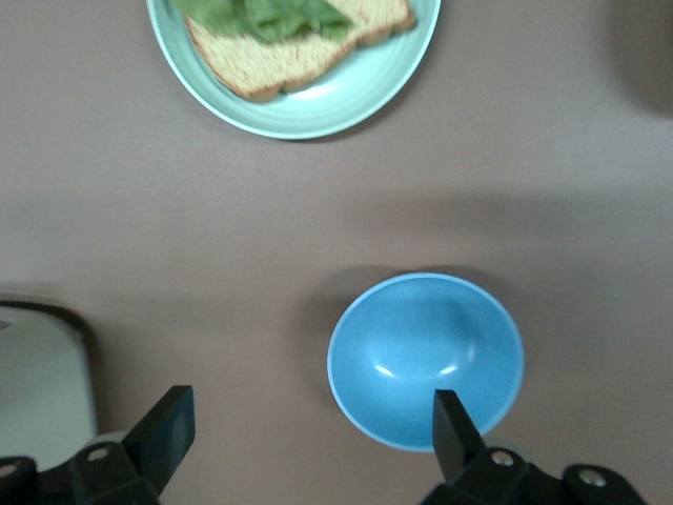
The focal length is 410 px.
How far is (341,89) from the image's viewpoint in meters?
0.299

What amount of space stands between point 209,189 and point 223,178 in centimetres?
1.5

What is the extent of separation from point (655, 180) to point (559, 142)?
0.077 metres

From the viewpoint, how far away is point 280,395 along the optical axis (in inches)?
13.83

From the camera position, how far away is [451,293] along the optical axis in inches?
11.85

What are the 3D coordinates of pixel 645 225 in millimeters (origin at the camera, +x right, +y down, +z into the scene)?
(232, -24, 307)

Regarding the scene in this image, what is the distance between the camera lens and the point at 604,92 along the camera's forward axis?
293 millimetres

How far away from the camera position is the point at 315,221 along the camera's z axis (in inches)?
12.69

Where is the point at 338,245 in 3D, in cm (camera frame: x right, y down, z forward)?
(-0.1, -0.9, 32.5)

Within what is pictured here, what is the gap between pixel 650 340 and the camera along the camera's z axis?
0.322 m

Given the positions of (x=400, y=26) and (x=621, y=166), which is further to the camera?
(x=621, y=166)

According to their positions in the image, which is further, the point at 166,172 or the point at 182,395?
the point at 166,172

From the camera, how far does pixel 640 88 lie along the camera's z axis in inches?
11.45

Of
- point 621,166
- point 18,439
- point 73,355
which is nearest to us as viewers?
point 18,439

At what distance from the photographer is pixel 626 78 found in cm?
29.0

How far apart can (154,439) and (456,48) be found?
30.3cm

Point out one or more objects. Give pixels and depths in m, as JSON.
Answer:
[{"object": "blue bowl", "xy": [426, 357], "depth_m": 0.327}]

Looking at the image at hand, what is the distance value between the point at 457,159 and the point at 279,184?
0.138 meters
